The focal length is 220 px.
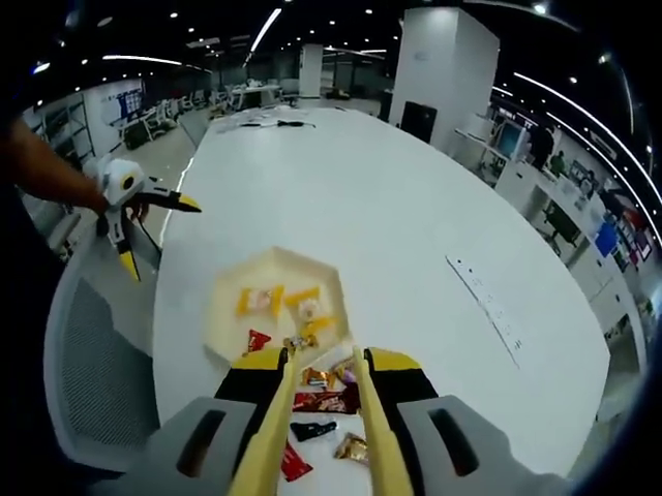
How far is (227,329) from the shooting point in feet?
0.913

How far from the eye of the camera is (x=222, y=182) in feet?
1.867

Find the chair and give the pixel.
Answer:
(93, 351)

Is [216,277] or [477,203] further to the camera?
[477,203]

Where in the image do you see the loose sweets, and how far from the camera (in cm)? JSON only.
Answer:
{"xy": [323, 403], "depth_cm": 21.8}

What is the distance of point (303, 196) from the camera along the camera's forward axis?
0.531 metres

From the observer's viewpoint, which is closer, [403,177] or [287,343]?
[287,343]

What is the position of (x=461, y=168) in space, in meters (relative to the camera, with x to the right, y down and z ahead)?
(0.647, -0.407, 0.850)

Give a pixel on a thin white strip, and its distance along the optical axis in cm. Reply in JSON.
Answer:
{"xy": [491, 300], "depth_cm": 35.0}

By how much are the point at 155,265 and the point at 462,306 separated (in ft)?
2.035

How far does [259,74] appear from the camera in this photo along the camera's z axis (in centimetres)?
408.2

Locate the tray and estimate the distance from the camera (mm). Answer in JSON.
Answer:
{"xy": [264, 271], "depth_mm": 353}

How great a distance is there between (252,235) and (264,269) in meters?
0.105

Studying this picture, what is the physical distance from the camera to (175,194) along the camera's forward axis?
1.013 feet

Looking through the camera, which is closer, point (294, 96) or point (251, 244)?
point (251, 244)

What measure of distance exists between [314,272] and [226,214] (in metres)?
0.273

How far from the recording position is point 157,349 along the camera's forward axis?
0.783 feet

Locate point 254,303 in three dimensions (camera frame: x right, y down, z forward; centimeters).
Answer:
(-10.4, 7.2, 29.7)

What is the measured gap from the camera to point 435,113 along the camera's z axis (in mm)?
2019

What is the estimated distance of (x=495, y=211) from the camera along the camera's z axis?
0.608m

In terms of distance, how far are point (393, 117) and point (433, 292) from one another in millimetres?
3198
